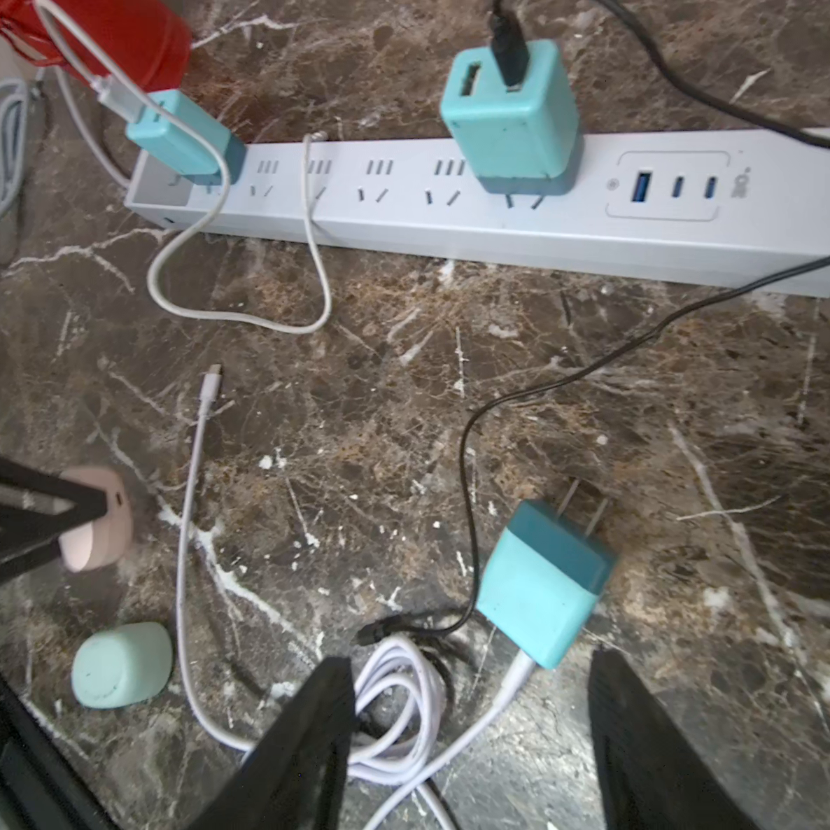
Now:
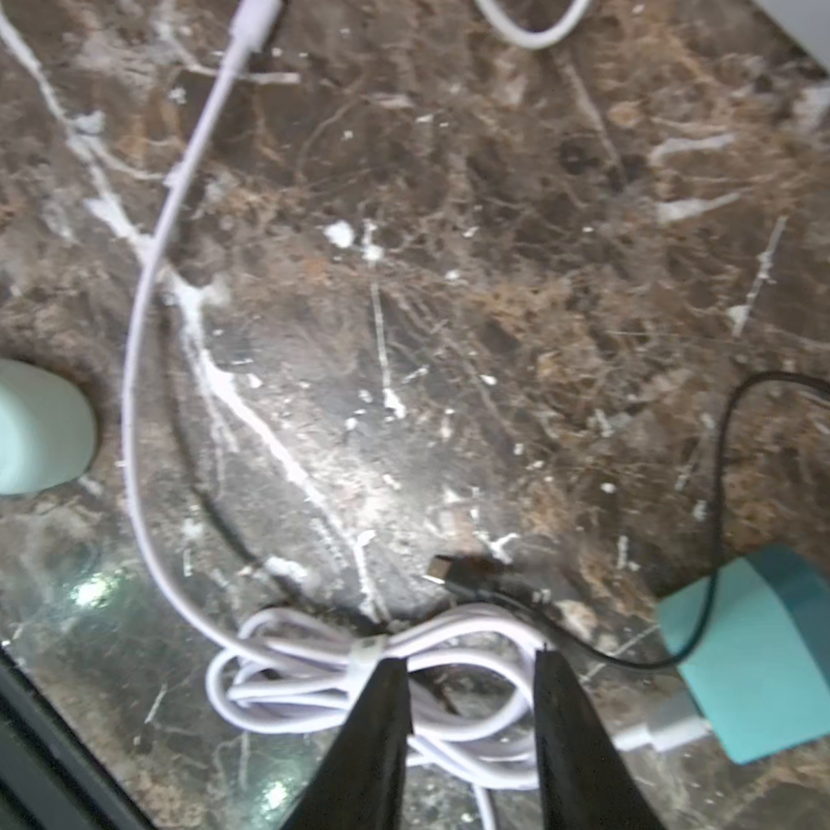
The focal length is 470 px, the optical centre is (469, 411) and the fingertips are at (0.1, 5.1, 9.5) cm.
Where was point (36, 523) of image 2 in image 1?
[150, 734]
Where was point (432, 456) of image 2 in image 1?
[339, 561]
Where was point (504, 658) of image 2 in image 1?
[398, 673]
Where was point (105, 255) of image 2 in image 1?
[167, 539]
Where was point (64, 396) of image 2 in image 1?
[153, 630]
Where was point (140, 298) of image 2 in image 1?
[181, 550]
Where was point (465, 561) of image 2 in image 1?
[377, 623]
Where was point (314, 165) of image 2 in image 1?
[247, 436]
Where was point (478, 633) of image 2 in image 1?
[385, 666]
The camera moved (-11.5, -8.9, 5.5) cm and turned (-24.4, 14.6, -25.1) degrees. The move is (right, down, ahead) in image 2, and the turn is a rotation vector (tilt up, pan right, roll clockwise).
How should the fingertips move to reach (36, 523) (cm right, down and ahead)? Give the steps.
In image 1: (150, 734)
Lens distortion: small, but non-square pixels can throw off triangulation
Depth by eye ≈ 19.0 cm
Right of the camera ≈ -17.6 cm
Down from the camera ≈ 4.2 cm
From the fingertips = (right, down, depth) − fingertips = (-17.6, 4.2, 19.0) − (0.1, 5.1, 9.5) = (-17.7, -0.9, 9.5) cm
Between the fingers? no
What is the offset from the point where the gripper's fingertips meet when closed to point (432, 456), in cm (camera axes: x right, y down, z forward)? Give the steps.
In image 1: (339, 561)
Lens distortion: small
Without the rotation = (339, 561) rotated by (24.4, -14.6, 25.1) degrees = (189, 262)
Shift in x = 189 − 432 = -243 px
Pixels from centre = 189 − 469 = -280 px
Depth = (focal length × move right − pixels from centre × move ahead) ÷ shift = (470 × (-11.5) − (-280) × 5.5) ÷ (-243) = (-5405 − (-1540)) ÷ (-243) = -3865 ÷ (-243) = 15.9 cm
Right of the camera = (x − centre x) × depth ÷ focal length = (432 − 469) × 15.9 ÷ 470 = -1.3 cm
Down from the camera = (y − centre y) × depth ÷ focal length = (456 − 411) × 15.9 ÷ 470 = 1.5 cm
From the fingertips = (right, down, depth) − fingertips = (-1.3, 1.5, 15.9) − (0.1, 5.1, 9.5) = (-1.4, -3.6, 6.4) cm
Between the fingers? no
